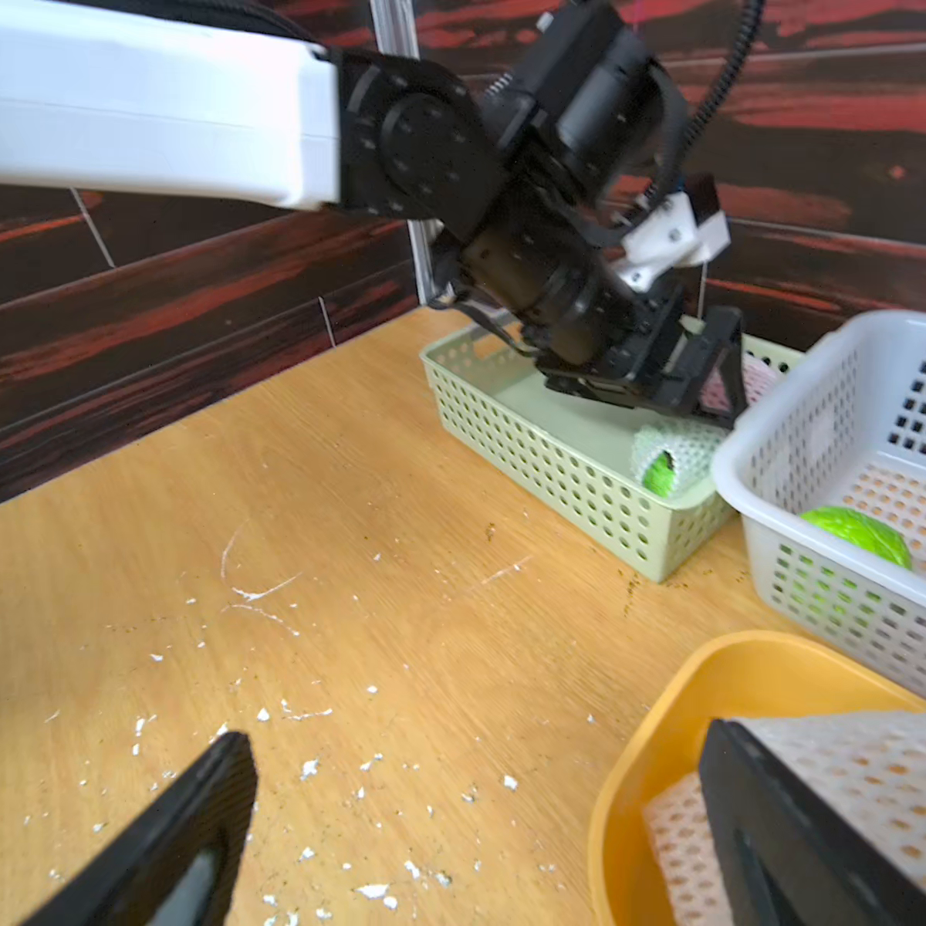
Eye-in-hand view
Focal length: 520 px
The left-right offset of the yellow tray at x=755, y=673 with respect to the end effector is 14.6 centimetres to the right.
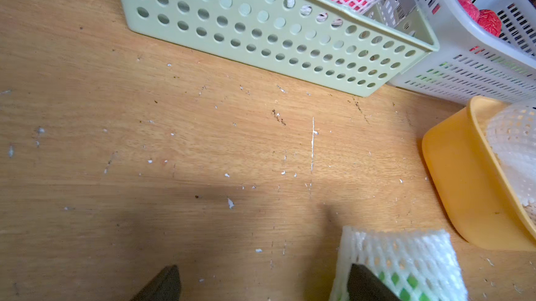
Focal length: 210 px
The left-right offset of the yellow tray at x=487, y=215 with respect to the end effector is 22.2 centimetres to the right.
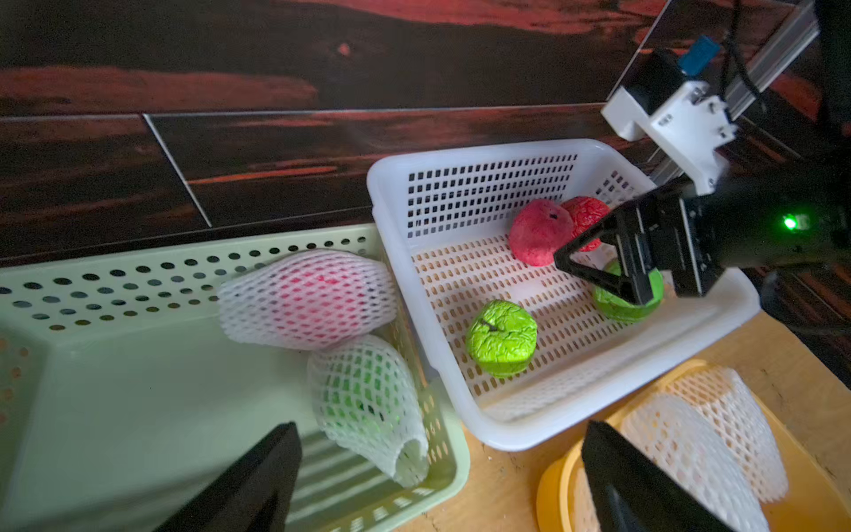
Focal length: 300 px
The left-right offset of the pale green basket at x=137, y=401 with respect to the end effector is 23.1 centimetres to the left.
